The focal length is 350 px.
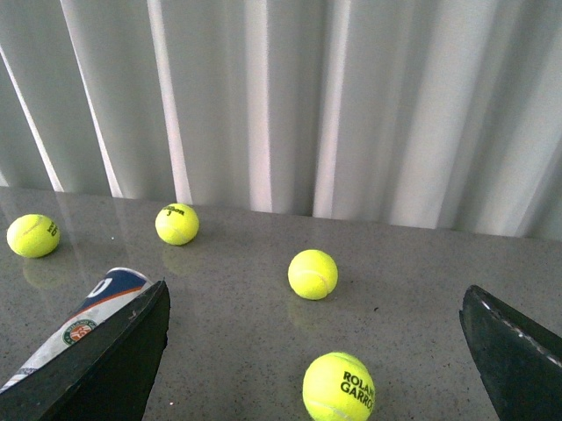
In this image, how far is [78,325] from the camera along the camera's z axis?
0.327 meters

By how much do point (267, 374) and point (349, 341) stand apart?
10.9 centimetres

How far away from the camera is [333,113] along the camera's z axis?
582 millimetres

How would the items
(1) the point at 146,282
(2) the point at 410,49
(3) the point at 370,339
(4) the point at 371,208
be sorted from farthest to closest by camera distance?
(4) the point at 371,208 > (2) the point at 410,49 > (3) the point at 370,339 > (1) the point at 146,282

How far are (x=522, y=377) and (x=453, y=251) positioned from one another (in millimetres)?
577

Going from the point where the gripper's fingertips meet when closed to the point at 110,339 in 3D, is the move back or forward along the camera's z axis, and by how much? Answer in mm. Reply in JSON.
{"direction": "back", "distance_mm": 27}

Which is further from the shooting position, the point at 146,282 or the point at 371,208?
the point at 371,208

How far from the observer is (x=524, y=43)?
514 millimetres

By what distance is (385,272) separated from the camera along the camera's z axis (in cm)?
54.9

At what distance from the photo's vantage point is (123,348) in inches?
2.95

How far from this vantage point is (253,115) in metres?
0.608

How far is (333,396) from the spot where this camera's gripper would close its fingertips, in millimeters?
241

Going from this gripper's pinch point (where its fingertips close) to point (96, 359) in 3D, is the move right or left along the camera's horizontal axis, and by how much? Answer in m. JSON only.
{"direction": "left", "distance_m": 0.044}

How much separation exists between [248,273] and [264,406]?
214 mm

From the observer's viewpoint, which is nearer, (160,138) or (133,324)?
(133,324)

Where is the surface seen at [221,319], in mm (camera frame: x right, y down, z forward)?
(-78, 137, 457)

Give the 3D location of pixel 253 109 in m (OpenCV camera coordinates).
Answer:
(-0.048, -0.182, 0.601)

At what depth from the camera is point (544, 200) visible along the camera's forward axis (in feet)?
2.059

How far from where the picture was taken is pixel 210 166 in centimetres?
69.0

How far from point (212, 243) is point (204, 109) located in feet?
0.787

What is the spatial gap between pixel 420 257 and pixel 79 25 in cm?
66.4

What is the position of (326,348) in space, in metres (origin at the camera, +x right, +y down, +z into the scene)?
(0.054, 0.162, 0.420)

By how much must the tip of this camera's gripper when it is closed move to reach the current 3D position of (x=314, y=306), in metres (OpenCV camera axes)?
(0.038, 0.104, 0.380)

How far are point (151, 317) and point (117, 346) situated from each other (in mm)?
14

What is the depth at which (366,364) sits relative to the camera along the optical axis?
15.82 inches

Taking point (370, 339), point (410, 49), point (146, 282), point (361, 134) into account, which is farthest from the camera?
point (361, 134)

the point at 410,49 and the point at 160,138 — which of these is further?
the point at 160,138
